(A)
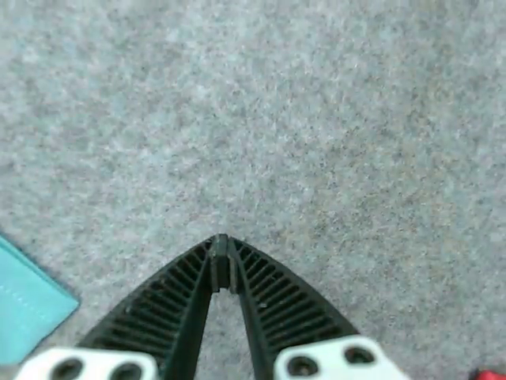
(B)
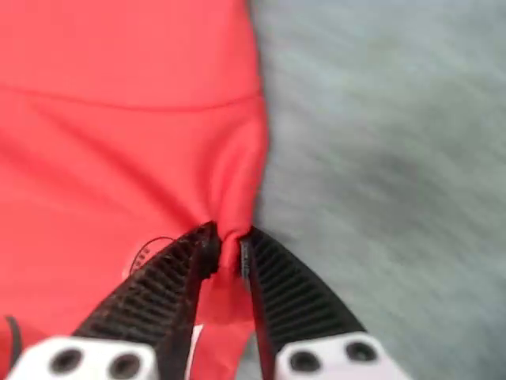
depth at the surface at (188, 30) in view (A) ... 12 centimeters
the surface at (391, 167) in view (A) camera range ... 14 centimeters
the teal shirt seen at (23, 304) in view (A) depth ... 12 centimeters
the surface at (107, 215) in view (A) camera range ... 13 centimeters
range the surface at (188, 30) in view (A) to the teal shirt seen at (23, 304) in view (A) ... 11 centimeters
